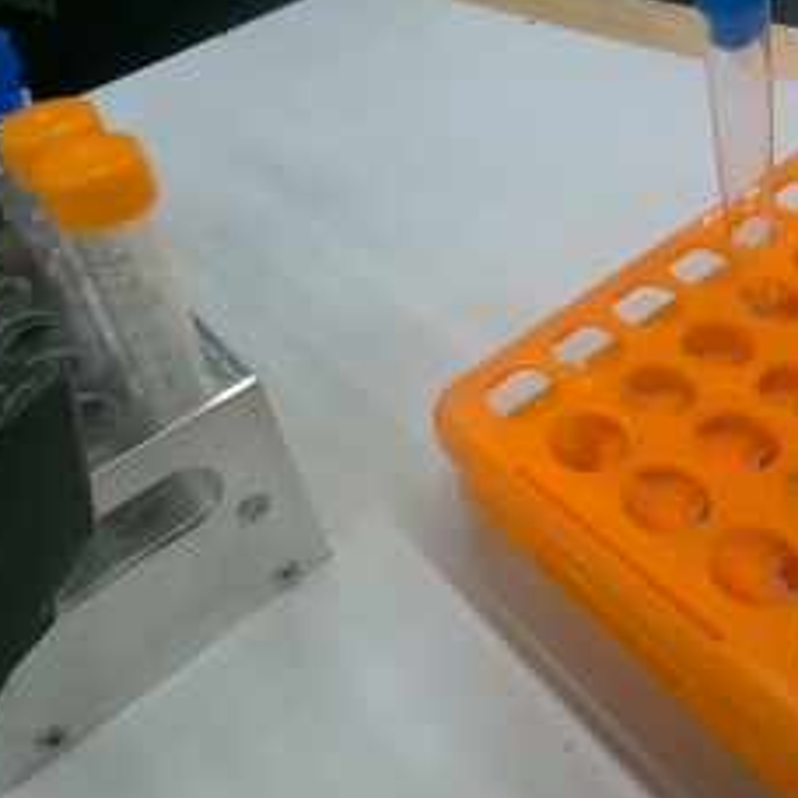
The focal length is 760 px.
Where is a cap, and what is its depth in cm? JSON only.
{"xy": [92, 173], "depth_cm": 13.7}
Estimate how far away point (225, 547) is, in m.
0.194
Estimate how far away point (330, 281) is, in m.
0.320
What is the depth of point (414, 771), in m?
0.177
